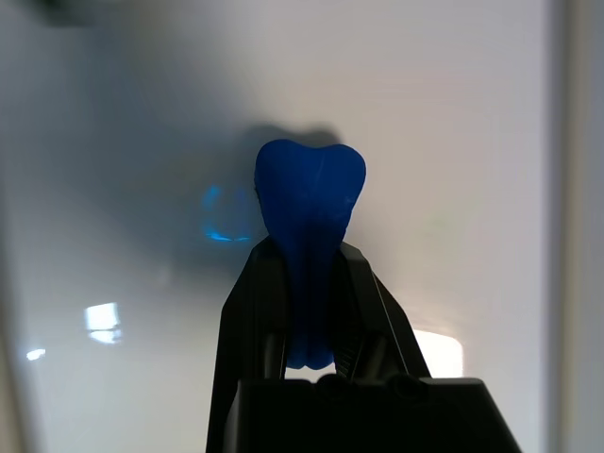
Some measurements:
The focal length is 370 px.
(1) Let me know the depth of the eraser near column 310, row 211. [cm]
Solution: roughly 11.9 cm
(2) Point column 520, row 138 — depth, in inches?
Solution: roughly 6.4 in
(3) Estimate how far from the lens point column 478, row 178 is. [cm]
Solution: roughly 16.5 cm
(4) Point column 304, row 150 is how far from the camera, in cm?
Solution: roughly 11.9 cm
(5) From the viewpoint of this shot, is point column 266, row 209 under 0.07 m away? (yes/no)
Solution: no
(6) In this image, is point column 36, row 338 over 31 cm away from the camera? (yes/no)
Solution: no
